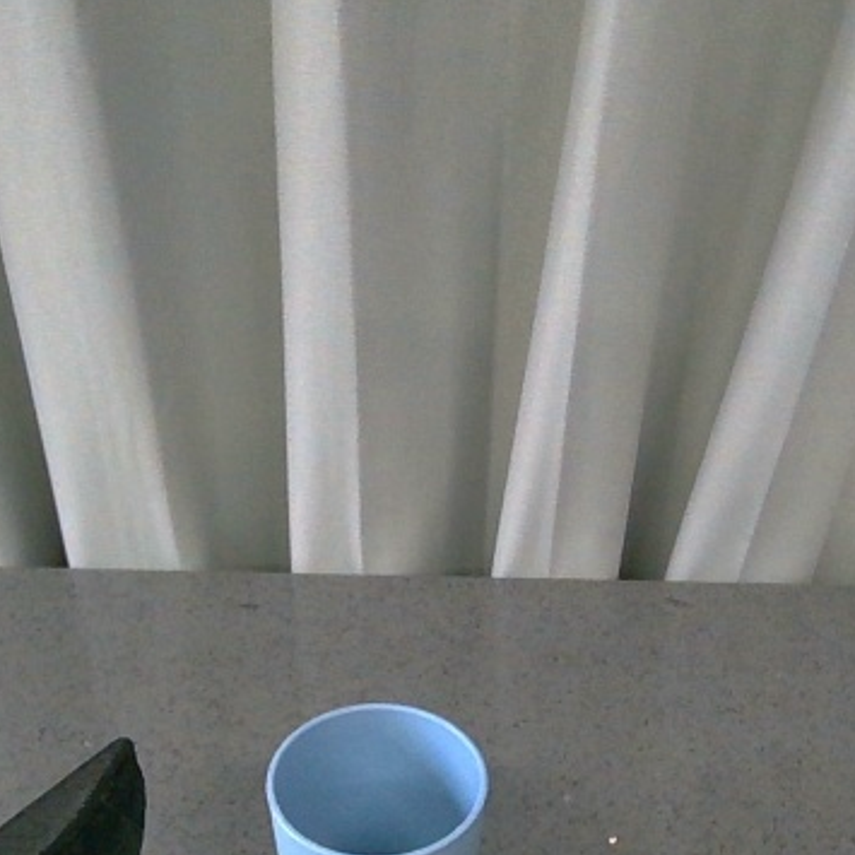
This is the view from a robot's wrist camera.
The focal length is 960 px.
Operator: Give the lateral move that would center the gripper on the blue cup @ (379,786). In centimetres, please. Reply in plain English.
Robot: I need to move sideways to line up with the blue cup @ (379,786), and the move is 3.5 cm left.
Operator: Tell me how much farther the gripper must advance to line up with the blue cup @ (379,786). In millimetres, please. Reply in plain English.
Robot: For the fingertips to be even with the blue cup @ (379,786), the arm must advance 220 mm.
